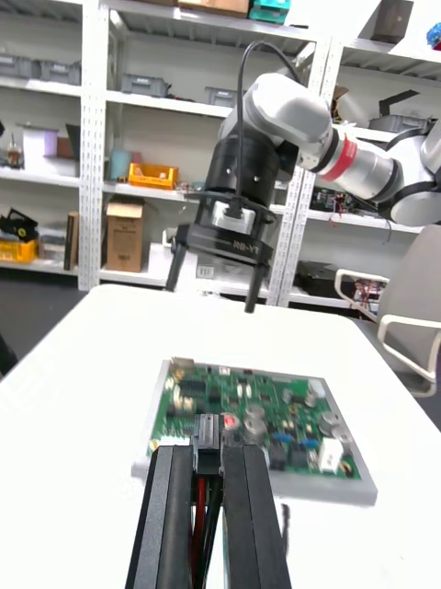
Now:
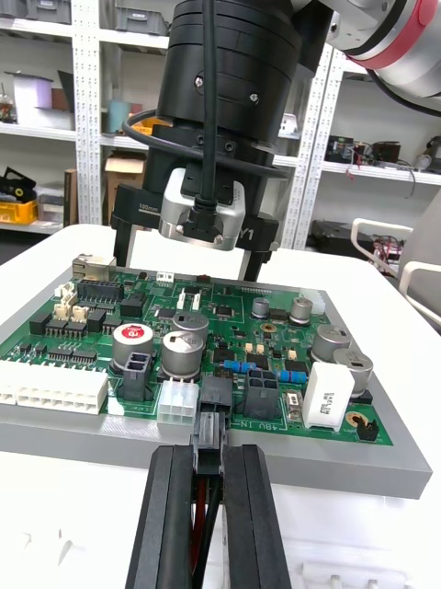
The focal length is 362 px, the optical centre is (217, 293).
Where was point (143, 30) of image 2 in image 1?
[146, 93]
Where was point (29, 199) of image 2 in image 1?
[31, 239]
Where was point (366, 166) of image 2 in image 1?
[346, 213]
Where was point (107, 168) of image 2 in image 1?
[108, 213]
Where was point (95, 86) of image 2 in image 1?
[100, 139]
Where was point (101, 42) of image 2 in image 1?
[107, 101]
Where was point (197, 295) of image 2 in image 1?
[249, 387]
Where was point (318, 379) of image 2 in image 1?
[325, 448]
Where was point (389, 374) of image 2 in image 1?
[366, 422]
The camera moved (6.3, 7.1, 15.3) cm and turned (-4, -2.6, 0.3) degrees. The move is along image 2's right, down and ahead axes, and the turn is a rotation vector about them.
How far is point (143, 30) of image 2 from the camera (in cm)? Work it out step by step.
In image 1: (146, 93)
Lens distortion: small
With the camera's turn undone = (146, 93) rotated by (4, 2.6, -0.3) degrees = (159, 61)
Disparity in y = 61 - 30 = 31 px
Pixels from centre = 61 - 293 = -232 px
Depth = (focal length * move down - pixels from centre * move ahead) / disparity = (362 * 7.1 - (-232) * 15.3) / 31 = (2570.2 - (-3549.6)) / 31 = 6119.8 / 31 = 197.4 cm
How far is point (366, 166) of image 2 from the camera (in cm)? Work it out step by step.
In image 1: (346, 213)
Lens distortion: small
With the camera's turn undone = (346, 213) rotated by (4, 2.6, -0.3) degrees = (367, 184)
Disparity in y = 184 - 166 = 18 px
Pixels from centre = 184 - 293 = -109 px
Depth = (focal length * move down - pixels from centre * move ahead) / disparity = (362 * 7.1 - (-109) * 15.3) / 18 = (2570.2 - (-1667.7)) / 18 = 4237.9 / 18 = 235.4 cm
